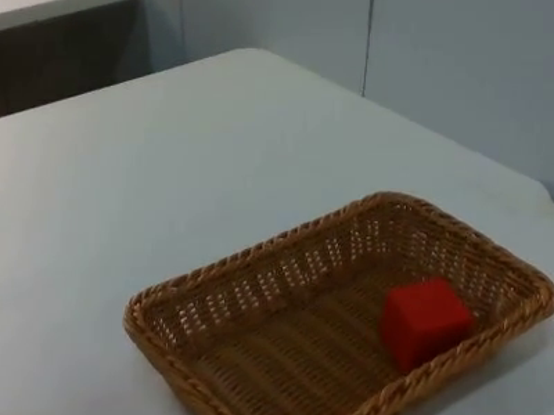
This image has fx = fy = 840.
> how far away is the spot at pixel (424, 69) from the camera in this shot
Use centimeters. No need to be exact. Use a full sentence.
Relative to the camera, the spot at pixel (424, 69) sits at a depth of 100 centimeters.
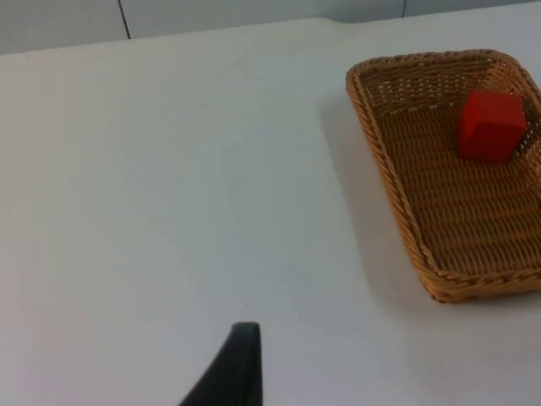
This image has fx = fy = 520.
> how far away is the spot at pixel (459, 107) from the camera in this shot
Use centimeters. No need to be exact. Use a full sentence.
Relative to the camera, the spot at pixel (459, 107) sits at a depth of 62 centimeters.
